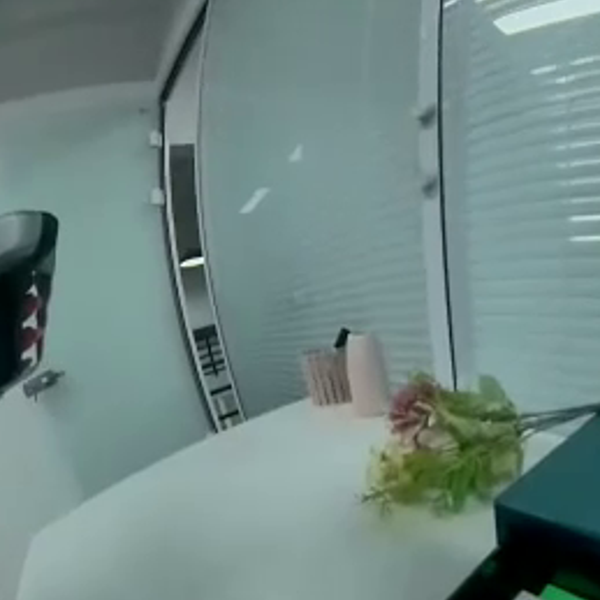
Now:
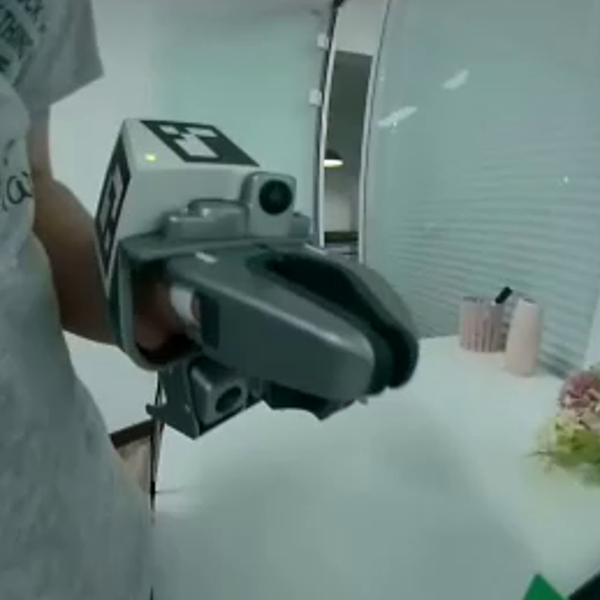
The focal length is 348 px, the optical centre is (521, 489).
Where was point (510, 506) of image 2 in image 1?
[337, 573]
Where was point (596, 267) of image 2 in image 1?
[419, 277]
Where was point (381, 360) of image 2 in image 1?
moved
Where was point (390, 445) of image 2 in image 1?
[212, 536]
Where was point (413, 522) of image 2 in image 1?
out of view
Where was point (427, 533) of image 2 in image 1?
out of view
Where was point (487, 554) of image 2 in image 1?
out of view
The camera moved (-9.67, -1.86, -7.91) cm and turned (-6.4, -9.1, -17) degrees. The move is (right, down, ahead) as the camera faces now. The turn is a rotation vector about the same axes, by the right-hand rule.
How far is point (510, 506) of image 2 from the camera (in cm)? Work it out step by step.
Same point in image 1: (337, 573)
Lens distortion: too large to triangulate
Estimated depth ≈ 34.4 cm
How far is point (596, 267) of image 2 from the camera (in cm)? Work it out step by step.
Same point in image 1: (419, 277)
Lens distortion: too large to triangulate
Estimated depth ≈ 50.5 cm
